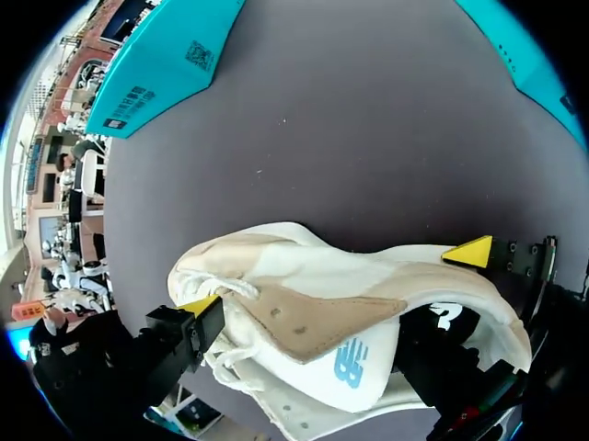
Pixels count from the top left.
Input: Which has the lower depth value, point (268, 213) or the shoe located at (322, 303)? Answer in JSON.
Output: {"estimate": "shoe located at (322, 303)"}
Input: Compared with point (130, 178), is point (251, 129) closer to the camera? Answer in JSON.
Output: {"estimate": true}
Input: Estimate the extra distance from the camera to point (410, 193) compared with point (356, 371). I need it in m. Answer in JSON.
Output: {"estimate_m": 0.072}
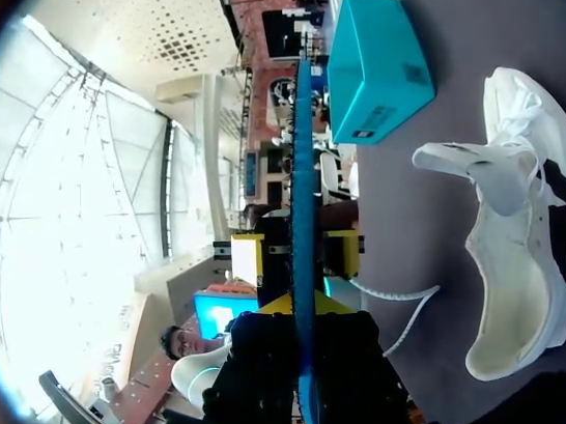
Input: Which has the lower depth value, point (248, 107) or point (358, 34)? Answer in JSON.
Output: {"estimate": "point (358, 34)"}
Input: Compared with point (191, 228), is point (165, 61) closer to the camera? Answer in JSON.
Output: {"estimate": true}
Input: Estimate the extra distance from the camera to point (174, 186) compared with point (300, 135). I need it in m. Answer in JSON.
Output: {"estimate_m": 7.194}
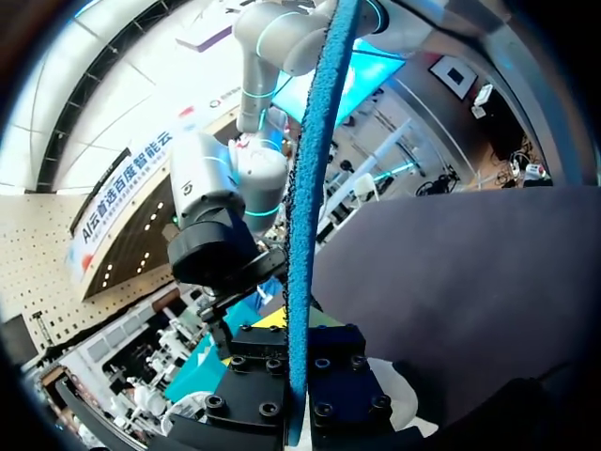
Input: Which has the lower depth value, the insole located at (305, 216) or point (182, 189)? Answer in JSON.
Output: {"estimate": "insole located at (305, 216)"}
Input: Compared with point (377, 125), is point (141, 253) closer to the camera? Answer in JSON.
Output: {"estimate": false}
Input: Estimate the extra distance from the camera to point (390, 101) compared with point (349, 338). I need it in m. Answer in JSON.
Output: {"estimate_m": 2.338}
